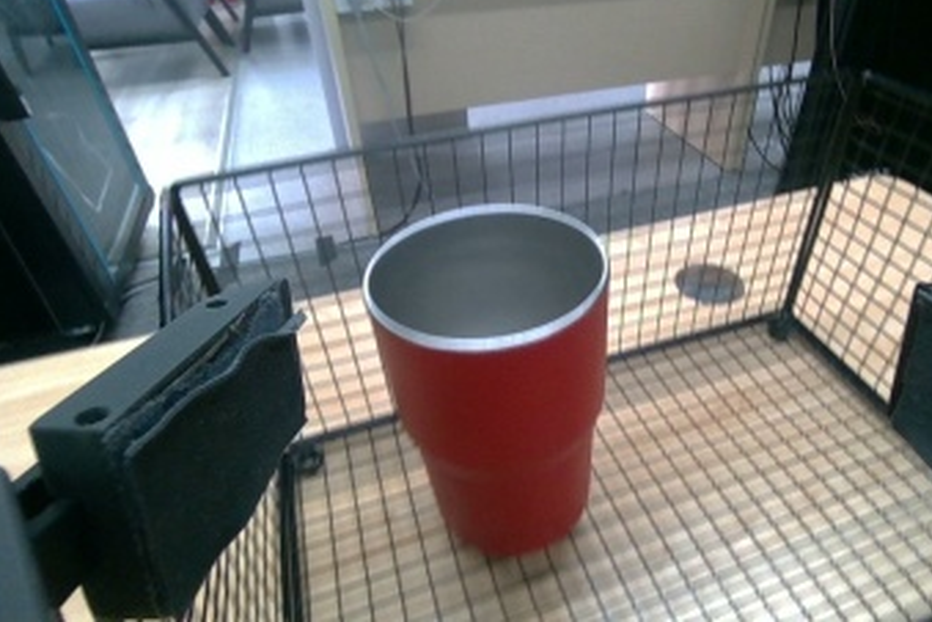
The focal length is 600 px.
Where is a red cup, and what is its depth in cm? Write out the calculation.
Pixel: (487, 282)
Endpoints: (485, 207), (485, 551)
Size in the image = 551 - 207 = 344 px
Real size ≈ 14.3 cm
Depth = focal length · real size / size in the image = 600 · 14.3 / 344 = 24.9 cm
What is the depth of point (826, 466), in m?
0.304
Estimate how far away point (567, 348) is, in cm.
18.6
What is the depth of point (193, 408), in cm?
6.3
